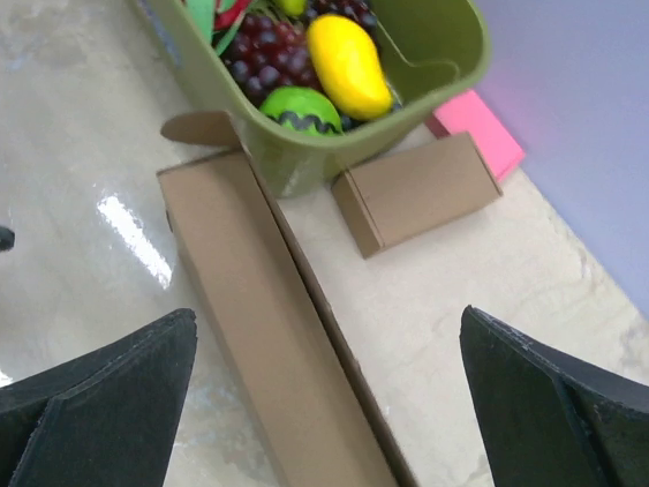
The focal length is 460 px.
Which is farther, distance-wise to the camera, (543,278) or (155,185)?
(543,278)

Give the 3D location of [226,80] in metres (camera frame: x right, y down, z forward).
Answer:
(-0.073, -0.122, 0.345)

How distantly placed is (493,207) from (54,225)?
51.2 cm

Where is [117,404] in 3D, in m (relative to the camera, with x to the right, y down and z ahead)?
(-0.044, 0.034, 0.094)

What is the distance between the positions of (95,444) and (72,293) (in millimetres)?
388

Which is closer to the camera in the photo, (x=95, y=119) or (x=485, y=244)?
(x=95, y=119)

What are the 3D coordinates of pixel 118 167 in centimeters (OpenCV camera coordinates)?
(-21.2, -7.8, 47.1)

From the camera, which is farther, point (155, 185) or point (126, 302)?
point (155, 185)

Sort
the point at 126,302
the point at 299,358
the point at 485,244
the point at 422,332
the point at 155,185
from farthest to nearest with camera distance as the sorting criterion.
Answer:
1. the point at 485,244
2. the point at 422,332
3. the point at 155,185
4. the point at 126,302
5. the point at 299,358

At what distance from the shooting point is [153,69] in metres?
0.517

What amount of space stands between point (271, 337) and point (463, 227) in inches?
14.56

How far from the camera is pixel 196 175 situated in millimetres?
301

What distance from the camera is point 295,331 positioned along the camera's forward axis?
0.939 feet

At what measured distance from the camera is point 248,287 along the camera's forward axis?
0.287m

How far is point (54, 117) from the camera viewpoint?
469 millimetres

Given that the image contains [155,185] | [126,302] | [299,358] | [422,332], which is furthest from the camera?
[422,332]

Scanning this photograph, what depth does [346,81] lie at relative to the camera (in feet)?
1.487

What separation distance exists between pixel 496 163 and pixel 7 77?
0.562 meters

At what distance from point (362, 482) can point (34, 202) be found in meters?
0.392

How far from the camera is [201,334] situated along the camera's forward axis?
0.444 metres

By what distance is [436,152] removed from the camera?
1.742 ft

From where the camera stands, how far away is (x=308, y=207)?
52.1 cm

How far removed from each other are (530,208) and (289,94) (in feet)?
1.277
